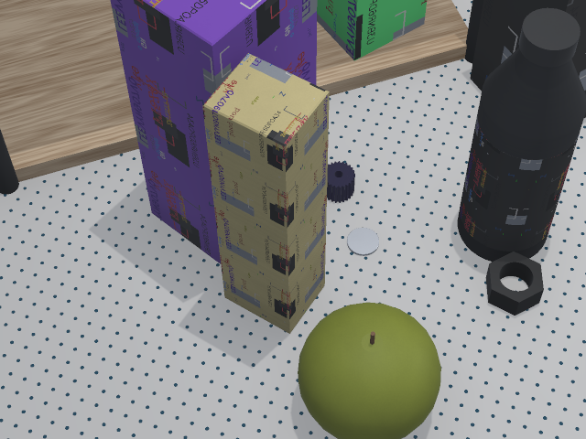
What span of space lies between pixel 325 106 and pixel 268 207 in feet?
0.214

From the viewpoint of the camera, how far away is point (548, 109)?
64.0cm

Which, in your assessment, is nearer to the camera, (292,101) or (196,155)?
(292,101)

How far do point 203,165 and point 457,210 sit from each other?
19.3cm

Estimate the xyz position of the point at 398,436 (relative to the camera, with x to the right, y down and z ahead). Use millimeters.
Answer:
(59, 120, 656)

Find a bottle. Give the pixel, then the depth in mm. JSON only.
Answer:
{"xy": [524, 140], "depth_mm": 653}

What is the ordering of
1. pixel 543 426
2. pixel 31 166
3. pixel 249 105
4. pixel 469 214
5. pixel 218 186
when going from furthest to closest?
pixel 31 166
pixel 469 214
pixel 543 426
pixel 218 186
pixel 249 105

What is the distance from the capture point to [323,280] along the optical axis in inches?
29.19

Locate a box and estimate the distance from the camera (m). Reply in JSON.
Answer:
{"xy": [269, 188], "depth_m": 0.611}

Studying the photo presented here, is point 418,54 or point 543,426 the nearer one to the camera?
point 543,426

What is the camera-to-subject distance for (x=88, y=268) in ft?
2.491

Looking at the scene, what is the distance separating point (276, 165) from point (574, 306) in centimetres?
25.1

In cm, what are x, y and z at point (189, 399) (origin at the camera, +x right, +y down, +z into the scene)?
(-6.2, 10.7, 70.7)

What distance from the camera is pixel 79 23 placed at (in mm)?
860

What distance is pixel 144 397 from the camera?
70.8 cm

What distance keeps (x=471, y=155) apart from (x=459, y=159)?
95 mm

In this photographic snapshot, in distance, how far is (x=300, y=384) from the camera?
66.4cm

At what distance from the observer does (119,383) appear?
71.4 cm

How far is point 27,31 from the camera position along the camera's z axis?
0.856 meters
